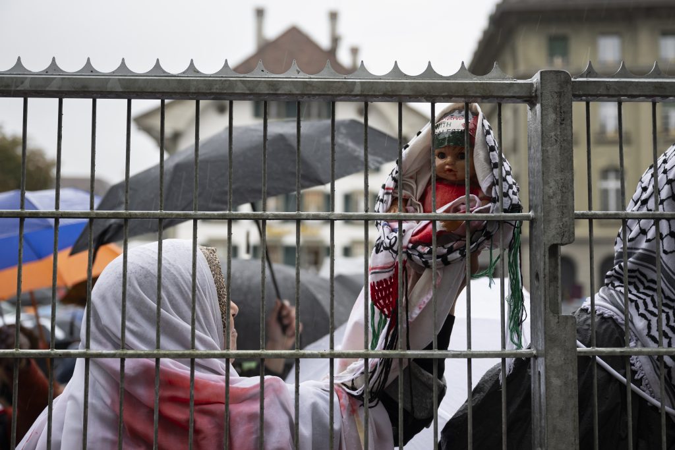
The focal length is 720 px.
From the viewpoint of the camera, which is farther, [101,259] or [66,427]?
[101,259]

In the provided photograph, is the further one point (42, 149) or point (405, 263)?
point (42, 149)

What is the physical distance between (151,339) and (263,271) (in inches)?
24.2

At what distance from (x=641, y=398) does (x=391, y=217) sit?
3.99 feet

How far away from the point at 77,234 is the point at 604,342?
7149mm

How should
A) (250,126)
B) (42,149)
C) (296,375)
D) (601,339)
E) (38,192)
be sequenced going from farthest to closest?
(42,149), (38,192), (250,126), (601,339), (296,375)

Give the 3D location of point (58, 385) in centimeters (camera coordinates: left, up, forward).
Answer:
(241, -138, 623)

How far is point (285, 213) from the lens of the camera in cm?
216

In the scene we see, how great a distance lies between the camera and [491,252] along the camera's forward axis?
8.00 ft

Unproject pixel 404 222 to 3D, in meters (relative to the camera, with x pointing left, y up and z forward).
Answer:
(-0.23, 0.01, 2.46)

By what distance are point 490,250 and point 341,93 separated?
2.41ft

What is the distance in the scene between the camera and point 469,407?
2213mm

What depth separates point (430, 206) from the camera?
103 inches

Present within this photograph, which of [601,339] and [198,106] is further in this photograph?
[601,339]

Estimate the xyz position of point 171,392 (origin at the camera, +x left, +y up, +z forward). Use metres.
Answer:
(0.56, -0.57, 2.44)

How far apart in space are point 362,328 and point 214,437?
32.3 inches

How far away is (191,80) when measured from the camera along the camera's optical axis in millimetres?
2250

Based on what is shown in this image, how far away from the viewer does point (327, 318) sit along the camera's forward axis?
321 inches

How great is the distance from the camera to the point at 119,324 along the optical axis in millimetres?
2500

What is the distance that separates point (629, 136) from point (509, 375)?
31.5 meters

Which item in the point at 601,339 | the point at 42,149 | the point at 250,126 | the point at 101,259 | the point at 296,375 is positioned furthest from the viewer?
the point at 42,149

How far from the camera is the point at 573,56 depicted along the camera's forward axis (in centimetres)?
3581

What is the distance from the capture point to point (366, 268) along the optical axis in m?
2.24
